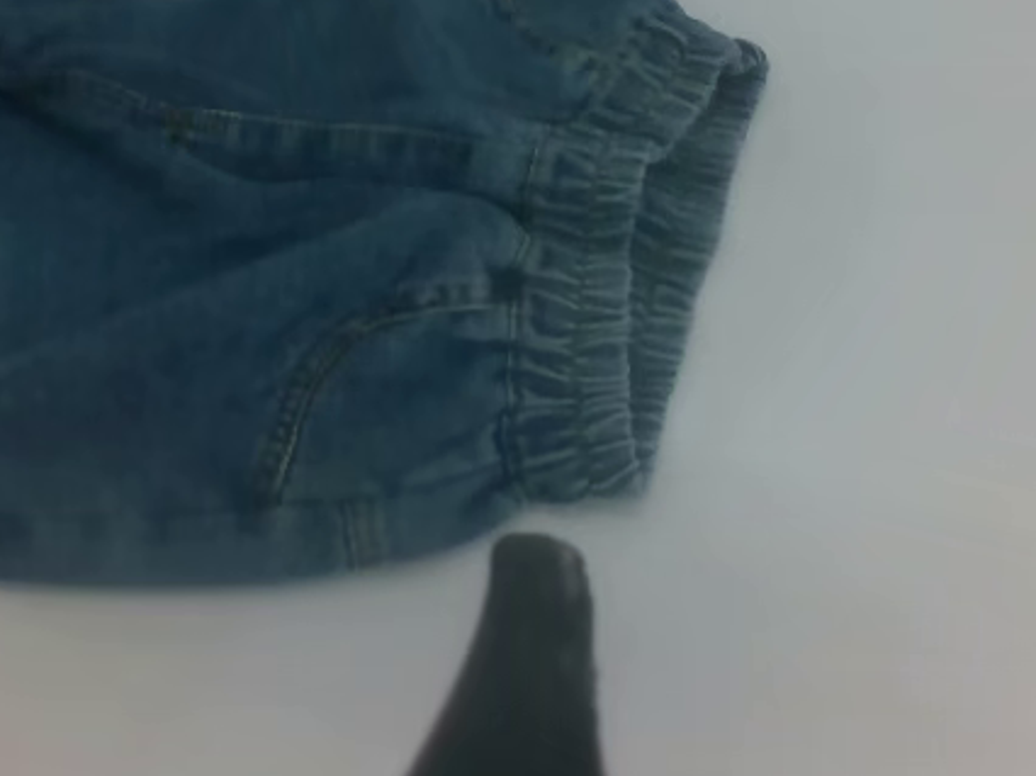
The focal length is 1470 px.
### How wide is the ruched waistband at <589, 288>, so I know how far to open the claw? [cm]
roughly 6.4 cm

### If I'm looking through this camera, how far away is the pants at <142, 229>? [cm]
roughly 53.9 cm

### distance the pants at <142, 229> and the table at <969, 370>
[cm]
roughly 29.9 cm

